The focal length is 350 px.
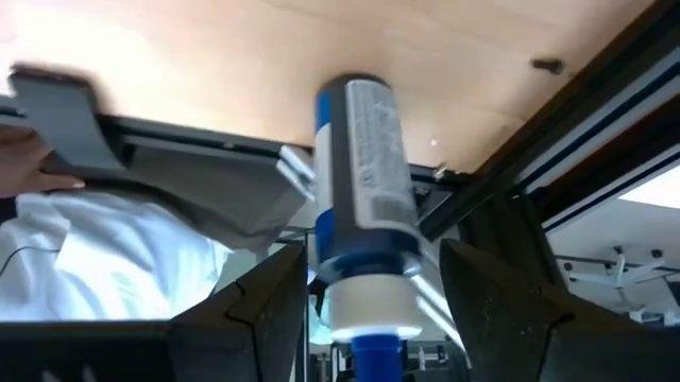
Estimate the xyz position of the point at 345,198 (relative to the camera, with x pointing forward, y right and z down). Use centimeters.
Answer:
(10.6, 0.1, 0.2)

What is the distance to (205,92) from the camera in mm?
141

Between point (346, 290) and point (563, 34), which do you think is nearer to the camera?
point (346, 290)

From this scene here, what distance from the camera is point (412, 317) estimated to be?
0.093 meters

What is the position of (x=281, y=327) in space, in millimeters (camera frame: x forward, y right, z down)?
(74, -13, 29)

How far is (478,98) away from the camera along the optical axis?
5.99 inches

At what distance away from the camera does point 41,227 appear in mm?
568

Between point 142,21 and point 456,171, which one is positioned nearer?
point 142,21

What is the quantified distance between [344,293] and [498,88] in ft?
0.367

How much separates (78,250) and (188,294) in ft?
0.654

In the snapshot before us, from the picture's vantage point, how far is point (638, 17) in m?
0.123

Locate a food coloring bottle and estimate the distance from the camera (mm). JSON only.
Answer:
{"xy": [361, 181], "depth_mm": 108}

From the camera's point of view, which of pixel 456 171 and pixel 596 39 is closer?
pixel 596 39

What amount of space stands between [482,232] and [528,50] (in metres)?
0.089

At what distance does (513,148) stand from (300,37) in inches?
4.70

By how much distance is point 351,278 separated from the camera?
0.098 m

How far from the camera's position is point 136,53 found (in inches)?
4.90

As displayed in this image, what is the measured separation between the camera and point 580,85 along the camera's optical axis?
0.467 feet
